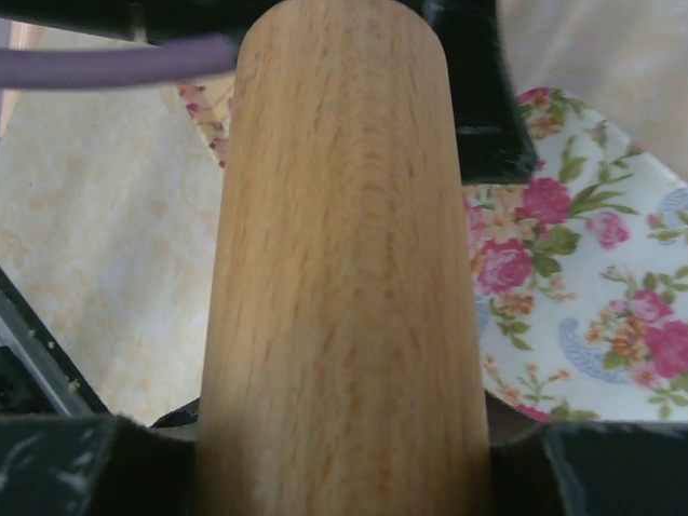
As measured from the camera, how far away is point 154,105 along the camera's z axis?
40.3 centimetres

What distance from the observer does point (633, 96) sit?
0.227 metres

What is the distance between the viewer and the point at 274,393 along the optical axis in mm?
61

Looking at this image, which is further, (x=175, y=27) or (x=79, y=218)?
(x=79, y=218)

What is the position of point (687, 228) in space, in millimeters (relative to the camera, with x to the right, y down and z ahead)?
(162, -14, 210)

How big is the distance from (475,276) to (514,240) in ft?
0.096

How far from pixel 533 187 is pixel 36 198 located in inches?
18.66

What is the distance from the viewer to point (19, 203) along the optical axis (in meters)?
0.496

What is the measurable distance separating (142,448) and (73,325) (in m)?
0.468

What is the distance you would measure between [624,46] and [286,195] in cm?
23.9

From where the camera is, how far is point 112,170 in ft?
1.395

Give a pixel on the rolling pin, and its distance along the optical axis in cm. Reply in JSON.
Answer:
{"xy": [341, 270], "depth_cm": 6.8}

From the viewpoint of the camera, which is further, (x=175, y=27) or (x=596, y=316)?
(x=596, y=316)

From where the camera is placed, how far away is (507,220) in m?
0.252

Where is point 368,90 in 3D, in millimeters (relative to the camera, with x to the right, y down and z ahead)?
(4, -29, 82)

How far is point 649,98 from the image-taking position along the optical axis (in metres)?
0.223

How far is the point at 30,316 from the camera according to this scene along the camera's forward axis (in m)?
0.486
